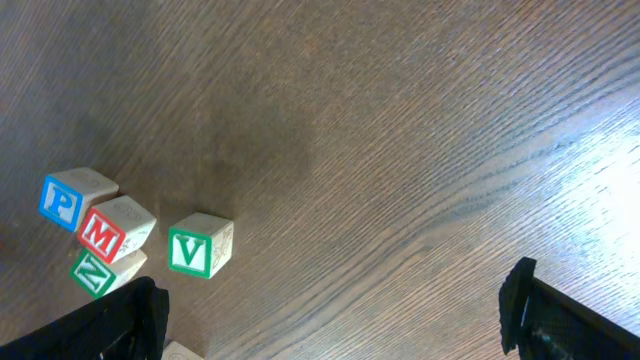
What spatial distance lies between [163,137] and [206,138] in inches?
1.27

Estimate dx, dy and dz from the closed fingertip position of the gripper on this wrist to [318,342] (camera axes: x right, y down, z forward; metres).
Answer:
(0.001, 0.083, 0.138)

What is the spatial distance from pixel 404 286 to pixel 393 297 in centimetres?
1.1

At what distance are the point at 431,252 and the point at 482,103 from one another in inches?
3.66

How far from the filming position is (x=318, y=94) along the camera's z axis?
0.638ft

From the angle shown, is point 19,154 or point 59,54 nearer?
point 59,54

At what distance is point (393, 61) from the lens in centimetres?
18.2

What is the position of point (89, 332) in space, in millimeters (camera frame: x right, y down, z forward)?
(-45, 31, 64)

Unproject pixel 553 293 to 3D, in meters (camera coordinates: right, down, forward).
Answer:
(0.057, 0.028, 0.078)

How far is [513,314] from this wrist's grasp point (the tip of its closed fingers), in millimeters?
54

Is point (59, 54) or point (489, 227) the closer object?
point (489, 227)

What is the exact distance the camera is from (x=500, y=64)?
0.17 meters

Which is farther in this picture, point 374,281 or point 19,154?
point 19,154

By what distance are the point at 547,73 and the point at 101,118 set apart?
11.03 inches

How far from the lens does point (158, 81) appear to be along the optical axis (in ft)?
0.70

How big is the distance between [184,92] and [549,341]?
21.7cm

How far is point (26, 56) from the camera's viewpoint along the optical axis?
0.752 feet

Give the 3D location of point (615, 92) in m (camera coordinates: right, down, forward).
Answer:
(0.152, -0.044, 0.164)

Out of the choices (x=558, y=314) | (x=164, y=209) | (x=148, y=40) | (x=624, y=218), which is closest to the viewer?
(x=558, y=314)

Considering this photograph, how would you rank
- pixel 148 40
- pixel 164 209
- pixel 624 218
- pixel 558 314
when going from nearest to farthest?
pixel 558 314
pixel 624 218
pixel 148 40
pixel 164 209

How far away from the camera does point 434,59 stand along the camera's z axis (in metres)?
0.18

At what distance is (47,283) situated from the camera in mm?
275

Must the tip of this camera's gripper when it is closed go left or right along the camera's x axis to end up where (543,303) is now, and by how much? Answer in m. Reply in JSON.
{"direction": "right", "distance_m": 0.054}

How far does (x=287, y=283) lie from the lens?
227 millimetres

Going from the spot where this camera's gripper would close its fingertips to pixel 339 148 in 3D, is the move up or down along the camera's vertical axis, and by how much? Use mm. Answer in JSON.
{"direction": "up", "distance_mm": 54}

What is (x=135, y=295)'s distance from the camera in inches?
3.12

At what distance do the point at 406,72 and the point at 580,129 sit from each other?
0.10m
